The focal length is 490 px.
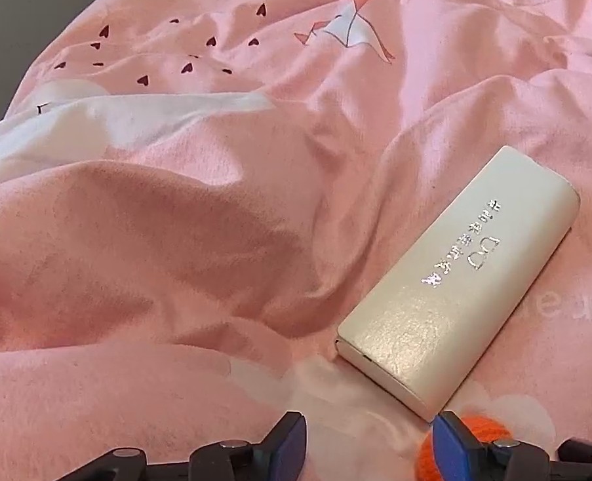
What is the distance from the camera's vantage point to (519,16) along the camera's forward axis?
1.439 ft

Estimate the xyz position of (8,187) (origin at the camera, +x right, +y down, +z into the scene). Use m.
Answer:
(-0.120, -0.026, 0.178)

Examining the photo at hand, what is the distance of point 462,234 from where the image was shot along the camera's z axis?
0.237m

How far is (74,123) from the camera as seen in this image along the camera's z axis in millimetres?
247

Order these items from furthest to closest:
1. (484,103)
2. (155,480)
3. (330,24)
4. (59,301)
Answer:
(330,24) → (484,103) → (59,301) → (155,480)

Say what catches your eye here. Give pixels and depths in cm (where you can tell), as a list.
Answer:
- orange knitted ball (429, 460)
- cream case (462, 280): 22.3 cm
- pink bed (170, 237): 20.9 cm

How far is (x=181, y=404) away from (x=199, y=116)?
0.154 m

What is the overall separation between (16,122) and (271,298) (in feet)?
0.657

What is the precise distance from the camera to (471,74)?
340mm

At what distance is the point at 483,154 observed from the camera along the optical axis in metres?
0.285

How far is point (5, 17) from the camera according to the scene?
120.6cm

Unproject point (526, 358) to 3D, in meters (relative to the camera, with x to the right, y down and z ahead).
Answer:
(0.111, 0.056, 0.213)

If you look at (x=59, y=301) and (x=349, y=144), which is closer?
(x=59, y=301)

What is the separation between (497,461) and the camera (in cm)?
9.5

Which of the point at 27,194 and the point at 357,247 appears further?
the point at 357,247

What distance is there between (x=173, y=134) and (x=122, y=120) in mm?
36

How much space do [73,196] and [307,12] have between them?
356 millimetres

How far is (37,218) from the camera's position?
17.2cm
